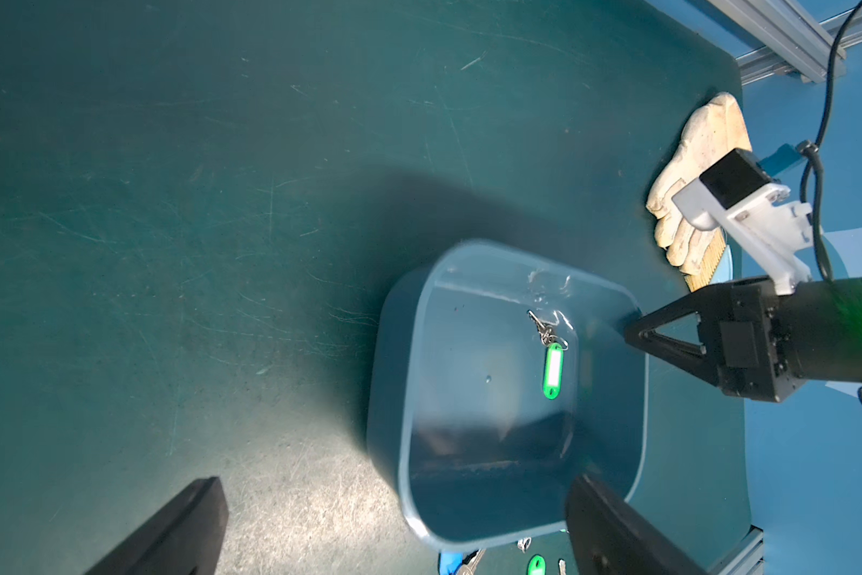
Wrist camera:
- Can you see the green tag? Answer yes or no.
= Yes.
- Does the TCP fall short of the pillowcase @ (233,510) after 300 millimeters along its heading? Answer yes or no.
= No pillowcase visible.
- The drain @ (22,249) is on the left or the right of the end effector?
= Not in frame.
